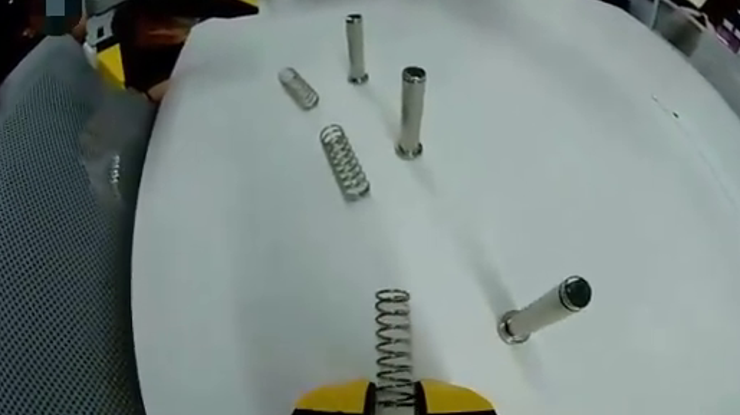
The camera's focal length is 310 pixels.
the spring at [392, 302] width estimate = 1.6cm
depth to the spring at [392, 302] = 13.8cm
